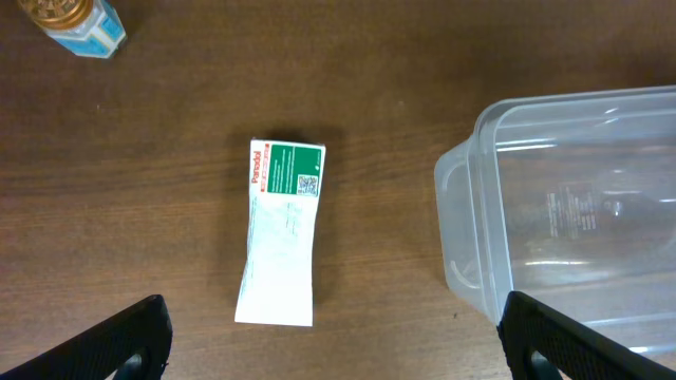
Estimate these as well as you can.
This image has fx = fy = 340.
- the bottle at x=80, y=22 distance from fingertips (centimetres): 24.8
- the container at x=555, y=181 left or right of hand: right
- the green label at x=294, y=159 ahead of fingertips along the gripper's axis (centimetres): 14.7
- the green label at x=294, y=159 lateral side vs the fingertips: left
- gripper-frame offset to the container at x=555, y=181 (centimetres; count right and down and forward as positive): [17.4, 4.2, 18.1]
